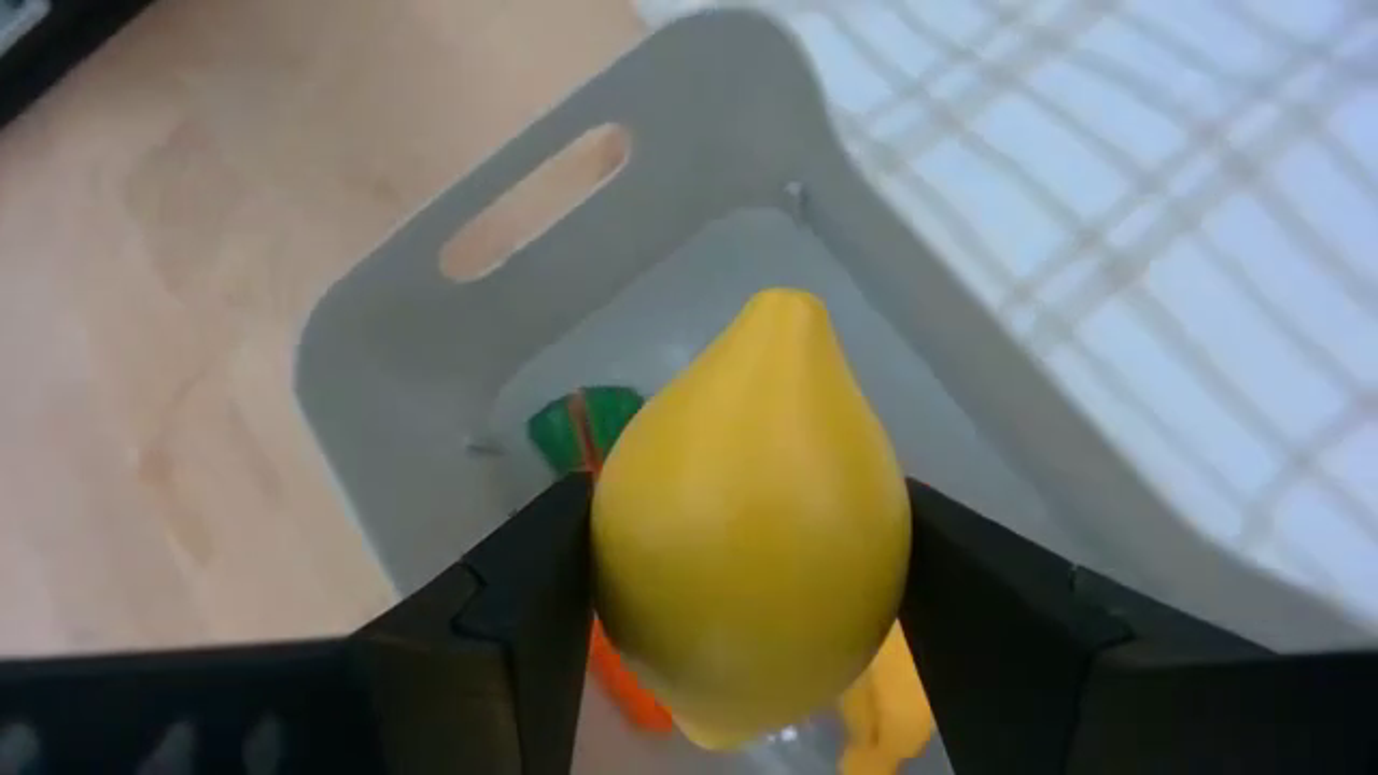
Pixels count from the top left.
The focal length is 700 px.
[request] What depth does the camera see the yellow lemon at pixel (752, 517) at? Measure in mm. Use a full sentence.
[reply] From where the picture was taken, the yellow lemon at pixel (752, 517) is about 77 millimeters away.
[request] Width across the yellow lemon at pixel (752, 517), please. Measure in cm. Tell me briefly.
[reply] The yellow lemon at pixel (752, 517) measures 4.1 centimeters across.
